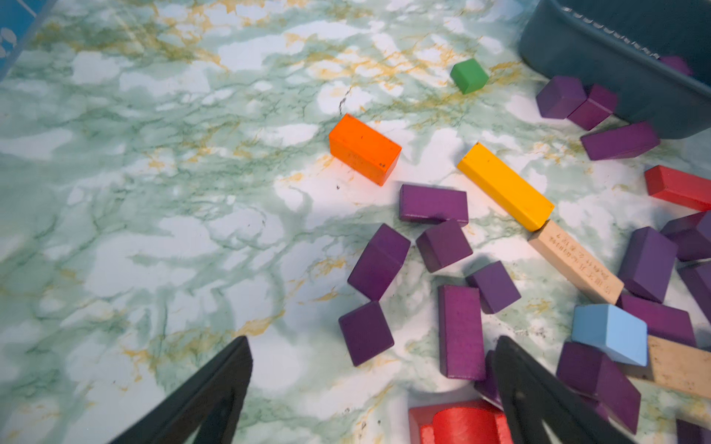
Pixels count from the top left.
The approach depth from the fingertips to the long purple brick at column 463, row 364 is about 4.9cm.
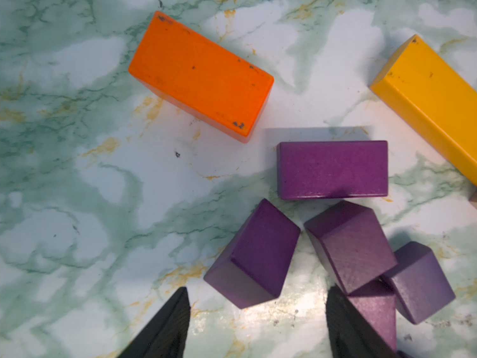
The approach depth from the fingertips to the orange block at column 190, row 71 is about 4.2cm.
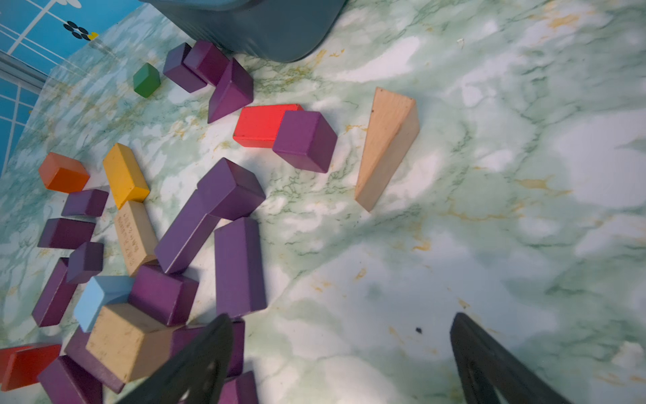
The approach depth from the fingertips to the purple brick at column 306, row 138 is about 7.8cm.
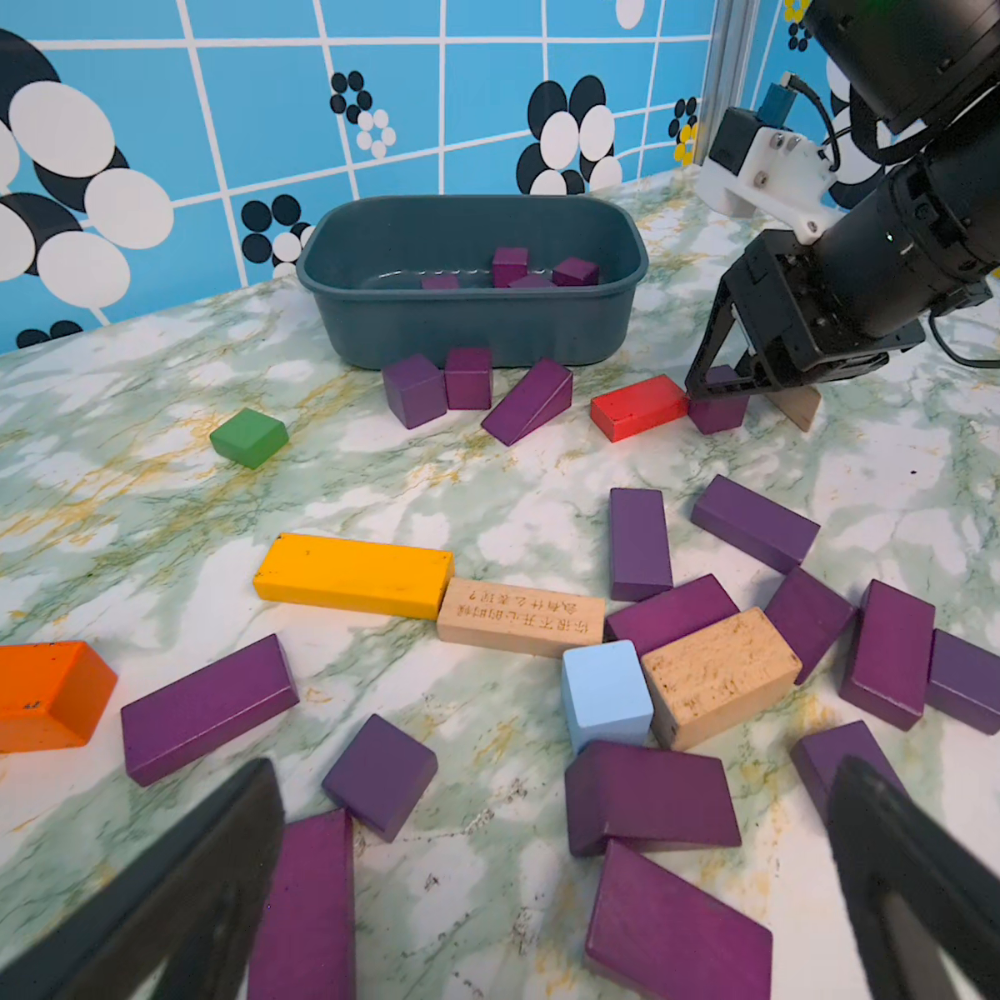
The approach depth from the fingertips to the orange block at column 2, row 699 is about 8.8cm.
